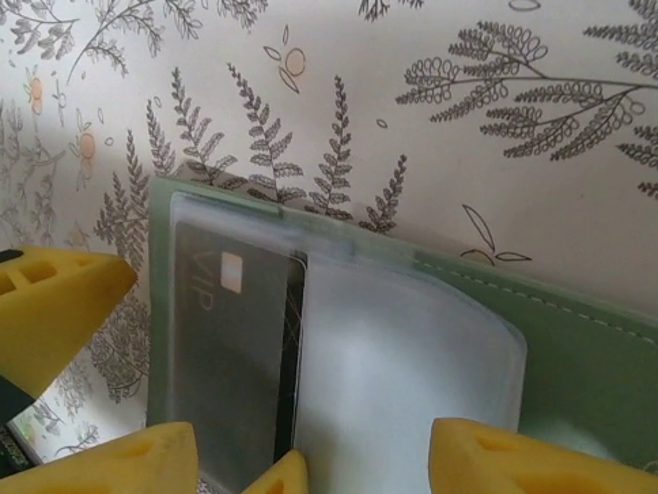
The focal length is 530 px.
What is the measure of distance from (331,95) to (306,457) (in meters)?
0.097

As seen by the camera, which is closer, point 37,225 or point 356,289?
point 356,289

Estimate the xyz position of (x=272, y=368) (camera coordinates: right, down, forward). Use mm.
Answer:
(-16, 35, 153)

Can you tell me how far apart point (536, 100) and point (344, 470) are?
99 mm

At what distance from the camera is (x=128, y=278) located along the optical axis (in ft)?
0.637

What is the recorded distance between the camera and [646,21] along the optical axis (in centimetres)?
9.2

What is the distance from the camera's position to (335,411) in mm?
138

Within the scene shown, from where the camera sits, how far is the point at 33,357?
0.183m

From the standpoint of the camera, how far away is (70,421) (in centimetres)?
27.2

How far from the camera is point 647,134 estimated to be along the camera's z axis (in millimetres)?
94

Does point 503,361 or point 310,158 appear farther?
point 310,158

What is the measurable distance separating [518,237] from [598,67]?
0.035 metres

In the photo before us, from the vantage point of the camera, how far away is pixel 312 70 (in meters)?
0.141

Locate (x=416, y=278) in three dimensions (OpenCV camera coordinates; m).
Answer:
(0.020, 0.007, 0.121)

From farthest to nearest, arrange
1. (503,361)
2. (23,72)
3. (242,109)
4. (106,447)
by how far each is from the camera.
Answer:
(23,72) > (242,109) > (503,361) > (106,447)

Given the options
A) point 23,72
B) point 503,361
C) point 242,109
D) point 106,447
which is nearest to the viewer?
point 106,447

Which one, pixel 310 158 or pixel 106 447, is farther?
pixel 310 158

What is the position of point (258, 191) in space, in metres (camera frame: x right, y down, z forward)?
(-0.021, -0.017, 0.159)

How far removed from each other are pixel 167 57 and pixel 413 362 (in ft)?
0.436

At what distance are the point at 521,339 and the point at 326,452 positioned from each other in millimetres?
62

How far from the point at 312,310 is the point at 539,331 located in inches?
2.23

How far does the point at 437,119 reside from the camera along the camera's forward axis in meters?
0.119

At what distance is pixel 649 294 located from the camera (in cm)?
9.7
